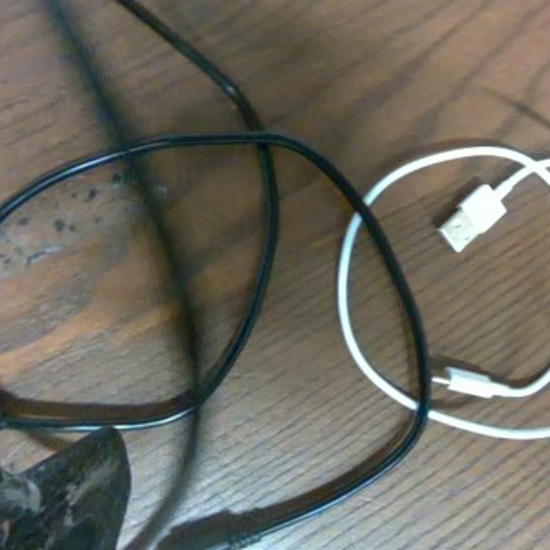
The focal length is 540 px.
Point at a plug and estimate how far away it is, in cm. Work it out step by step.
Pixel: (481, 211)
Edge pixels: (447, 240), (497, 195)
Size in the image = sqrt((497 - 447)**2 + (240 - 195)**2) = 67 px
Actual size ~ 2.6 cm
Depth = focal length * actual size / size in the image = 540 * 2.6 / 67 = 21.0 cm
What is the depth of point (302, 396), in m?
0.191
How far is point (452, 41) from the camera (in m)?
0.214
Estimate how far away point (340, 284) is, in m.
0.196
